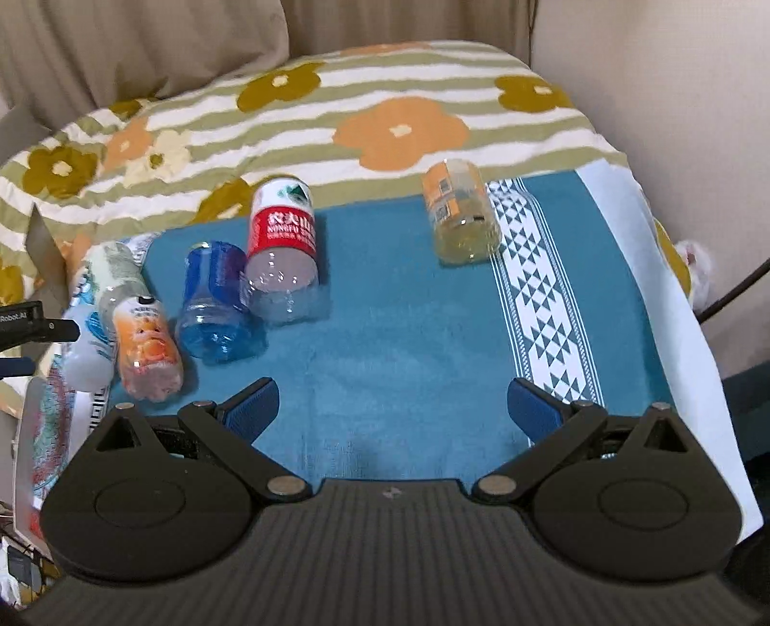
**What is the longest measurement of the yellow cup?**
0.096 m

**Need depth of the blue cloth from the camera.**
0.301 m

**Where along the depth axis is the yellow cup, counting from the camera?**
0.278 m

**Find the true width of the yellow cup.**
0.055 m

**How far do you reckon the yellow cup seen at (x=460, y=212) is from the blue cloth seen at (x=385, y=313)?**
0.103 m

